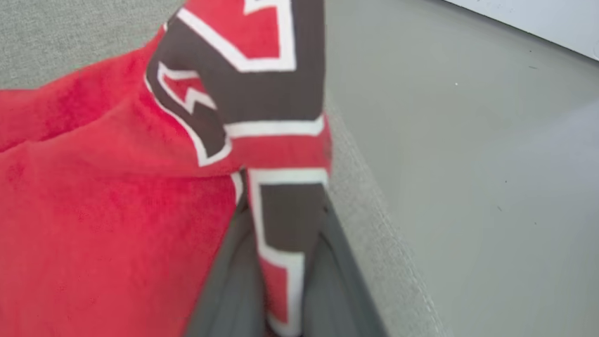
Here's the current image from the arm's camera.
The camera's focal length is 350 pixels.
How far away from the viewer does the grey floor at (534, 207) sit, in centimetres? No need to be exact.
61
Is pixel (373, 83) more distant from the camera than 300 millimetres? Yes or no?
Yes.
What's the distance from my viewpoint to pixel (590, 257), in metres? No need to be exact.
0.61
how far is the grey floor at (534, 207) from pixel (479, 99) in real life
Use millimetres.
211
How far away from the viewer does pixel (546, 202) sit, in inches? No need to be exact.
24
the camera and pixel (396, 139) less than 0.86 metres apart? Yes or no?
Yes.
